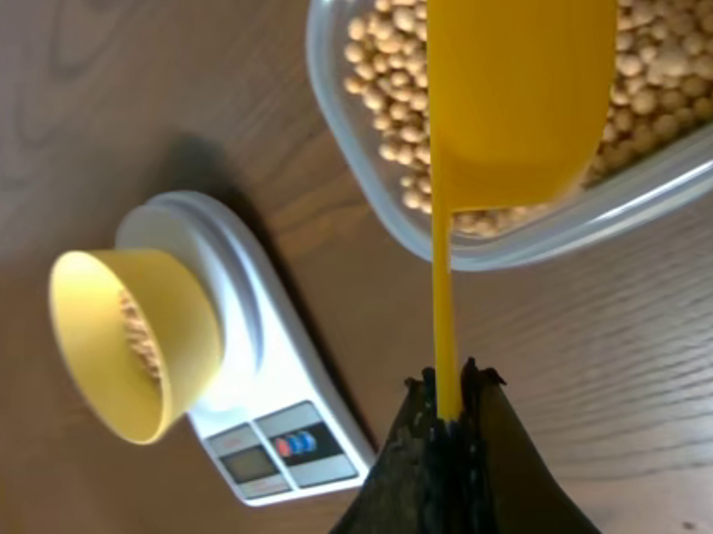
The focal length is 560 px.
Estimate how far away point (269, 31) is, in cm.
30.4
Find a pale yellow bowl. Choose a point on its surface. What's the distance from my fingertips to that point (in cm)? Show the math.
Where the fingertips would meet: at (437, 426), depth ≈ 9.5 cm
Pale yellow bowl: at (137, 404), depth ≈ 35.1 cm
Forward = object depth − fingertip depth = 35.1 − 9.5 = 25.6 cm
Right of the fingertips ≈ -19.1 cm
Down from the fingertips ≈ 8.1 cm
Total distance = √(forward² + right² + down²) = √(25.6² + (-19.1)² + 8.1²) = 33.0 cm
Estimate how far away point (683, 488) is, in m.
0.233
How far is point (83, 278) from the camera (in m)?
0.337
